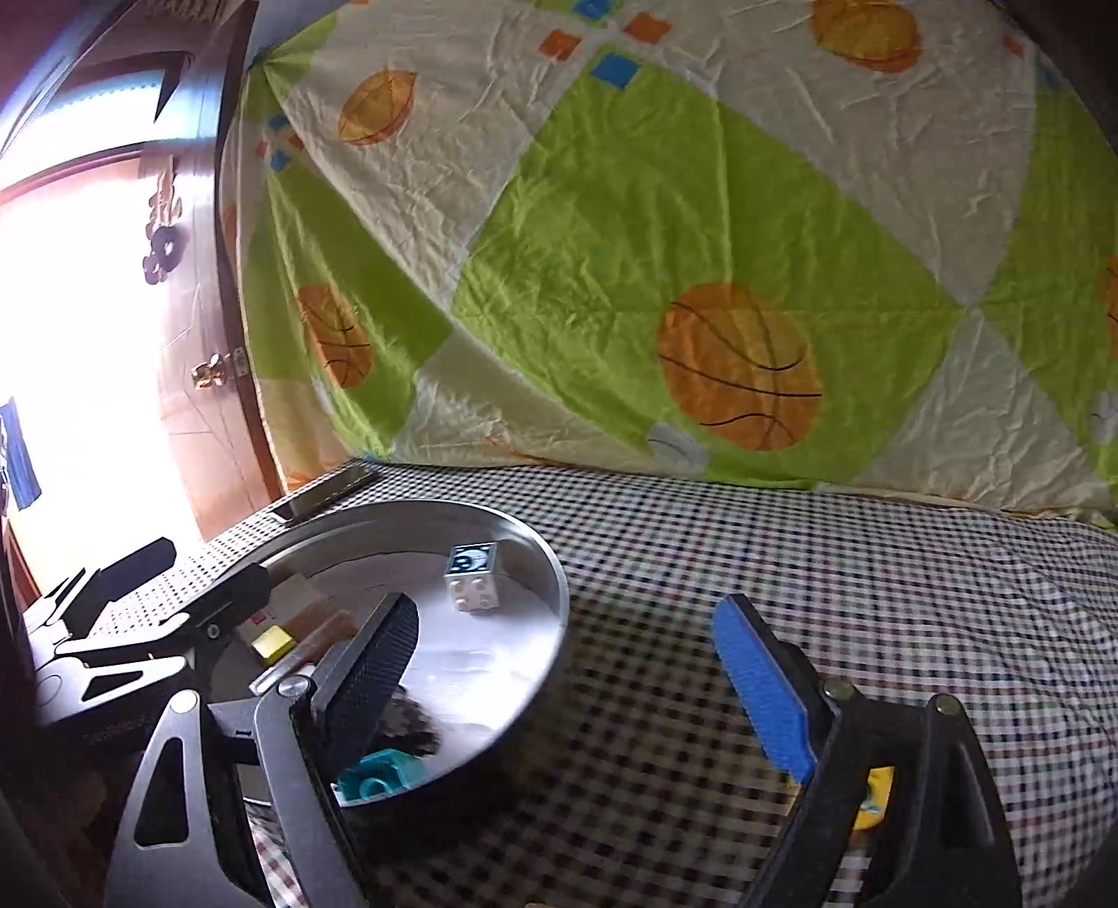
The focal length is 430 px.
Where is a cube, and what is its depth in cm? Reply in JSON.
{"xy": [472, 568], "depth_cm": 28.2}
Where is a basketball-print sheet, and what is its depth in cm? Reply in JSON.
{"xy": [809, 244], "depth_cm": 28.0}
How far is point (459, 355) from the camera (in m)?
0.481
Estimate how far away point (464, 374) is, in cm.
48.9
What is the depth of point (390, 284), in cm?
46.7
